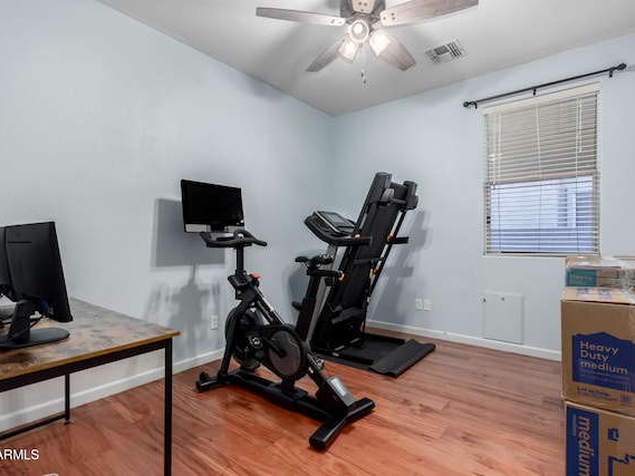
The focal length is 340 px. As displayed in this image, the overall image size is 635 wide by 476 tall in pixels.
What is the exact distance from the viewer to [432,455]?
70.0 inches

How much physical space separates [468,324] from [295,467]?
2.58 metres

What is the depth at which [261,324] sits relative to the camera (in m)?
2.45

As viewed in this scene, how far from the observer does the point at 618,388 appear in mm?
1133

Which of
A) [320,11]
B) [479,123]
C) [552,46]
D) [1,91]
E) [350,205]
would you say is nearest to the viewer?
[1,91]

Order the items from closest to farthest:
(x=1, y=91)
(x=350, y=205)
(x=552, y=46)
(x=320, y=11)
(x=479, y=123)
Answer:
(x=1, y=91)
(x=320, y=11)
(x=552, y=46)
(x=479, y=123)
(x=350, y=205)

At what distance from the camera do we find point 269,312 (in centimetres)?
239

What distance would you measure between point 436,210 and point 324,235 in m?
1.80

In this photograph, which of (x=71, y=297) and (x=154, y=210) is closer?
(x=71, y=297)

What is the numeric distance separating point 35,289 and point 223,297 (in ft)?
6.45

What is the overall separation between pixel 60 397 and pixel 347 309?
230 cm

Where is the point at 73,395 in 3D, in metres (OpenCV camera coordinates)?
(-1.63, 1.05, 2.26)

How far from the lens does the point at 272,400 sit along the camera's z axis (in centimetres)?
234

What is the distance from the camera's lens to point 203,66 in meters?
3.09

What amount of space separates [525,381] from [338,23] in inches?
119

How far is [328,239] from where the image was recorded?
8.53 feet

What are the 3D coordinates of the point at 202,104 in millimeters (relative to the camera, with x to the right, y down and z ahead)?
(-1050, -1224, 3082)

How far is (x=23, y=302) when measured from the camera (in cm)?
133

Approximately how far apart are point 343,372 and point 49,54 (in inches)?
123

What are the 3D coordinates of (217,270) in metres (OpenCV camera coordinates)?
(-0.95, 0.30, 3.19)

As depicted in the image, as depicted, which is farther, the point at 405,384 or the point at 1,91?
the point at 405,384

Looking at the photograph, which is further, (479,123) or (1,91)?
(479,123)

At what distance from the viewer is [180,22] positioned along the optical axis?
105 inches
